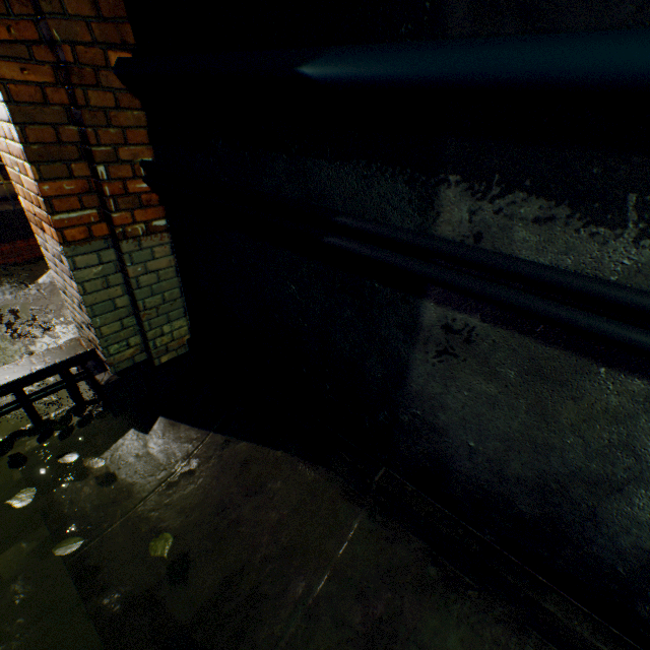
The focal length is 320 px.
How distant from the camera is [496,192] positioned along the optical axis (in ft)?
3.36

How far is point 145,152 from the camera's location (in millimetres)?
2107

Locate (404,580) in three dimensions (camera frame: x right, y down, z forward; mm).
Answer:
(430, 1378, 1754)

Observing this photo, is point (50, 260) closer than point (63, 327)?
Yes

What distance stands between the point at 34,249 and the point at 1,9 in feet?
28.2

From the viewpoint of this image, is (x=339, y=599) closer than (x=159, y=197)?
Yes

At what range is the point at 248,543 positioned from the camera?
2025 mm

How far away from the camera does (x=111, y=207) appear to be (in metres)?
2.08

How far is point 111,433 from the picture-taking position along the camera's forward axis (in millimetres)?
2684

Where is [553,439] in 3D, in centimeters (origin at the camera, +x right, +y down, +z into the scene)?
(87, 44, 124)

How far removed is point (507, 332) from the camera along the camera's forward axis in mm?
1185

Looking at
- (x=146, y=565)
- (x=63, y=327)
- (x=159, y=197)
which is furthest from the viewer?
(x=63, y=327)

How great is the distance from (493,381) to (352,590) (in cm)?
143

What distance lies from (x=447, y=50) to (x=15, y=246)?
10346 mm

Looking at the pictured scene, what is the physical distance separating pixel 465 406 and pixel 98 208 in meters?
2.52

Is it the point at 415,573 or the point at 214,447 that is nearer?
the point at 415,573

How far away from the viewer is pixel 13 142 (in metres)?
1.87

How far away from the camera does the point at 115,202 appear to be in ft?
6.84

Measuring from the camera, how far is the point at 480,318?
1226mm

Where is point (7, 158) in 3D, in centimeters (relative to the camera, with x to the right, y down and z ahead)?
(-206, -108, 211)

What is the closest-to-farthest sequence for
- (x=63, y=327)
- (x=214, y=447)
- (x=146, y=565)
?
(x=146, y=565)
(x=214, y=447)
(x=63, y=327)

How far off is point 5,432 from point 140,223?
2.14 m

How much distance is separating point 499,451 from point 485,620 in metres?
0.91
